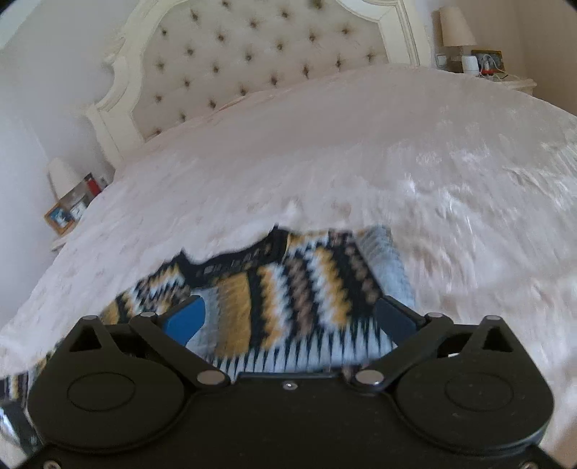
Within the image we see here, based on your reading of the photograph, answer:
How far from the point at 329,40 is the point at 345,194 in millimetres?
975

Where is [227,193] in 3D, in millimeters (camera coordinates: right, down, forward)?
(-139, -96, 555)

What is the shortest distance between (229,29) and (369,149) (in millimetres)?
927

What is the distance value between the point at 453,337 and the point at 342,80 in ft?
3.193

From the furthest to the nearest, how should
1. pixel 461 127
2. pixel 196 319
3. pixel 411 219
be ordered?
pixel 461 127 → pixel 411 219 → pixel 196 319

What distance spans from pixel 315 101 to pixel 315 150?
1.025 ft

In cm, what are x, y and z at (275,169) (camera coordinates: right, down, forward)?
(-3.5, -14.7, 55.9)

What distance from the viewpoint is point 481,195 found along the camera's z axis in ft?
1.007

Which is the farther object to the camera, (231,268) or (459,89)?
(459,89)

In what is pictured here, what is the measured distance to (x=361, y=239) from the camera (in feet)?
1.071

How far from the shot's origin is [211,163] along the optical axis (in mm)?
722

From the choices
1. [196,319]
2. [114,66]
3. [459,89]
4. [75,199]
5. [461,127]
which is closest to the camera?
[196,319]

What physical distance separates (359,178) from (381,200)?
0.080 metres

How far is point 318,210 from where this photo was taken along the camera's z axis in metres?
0.402

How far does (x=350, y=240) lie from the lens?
335 millimetres

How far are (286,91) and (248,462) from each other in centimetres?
105.8

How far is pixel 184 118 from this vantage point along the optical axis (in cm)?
110.2

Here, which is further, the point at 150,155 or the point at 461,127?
the point at 150,155

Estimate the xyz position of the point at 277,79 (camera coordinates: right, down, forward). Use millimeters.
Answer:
(-65, -706, 1046)

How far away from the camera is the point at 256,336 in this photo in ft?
0.867

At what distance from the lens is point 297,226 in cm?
39.0

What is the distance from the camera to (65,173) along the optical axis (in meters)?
1.074

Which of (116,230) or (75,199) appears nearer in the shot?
(116,230)
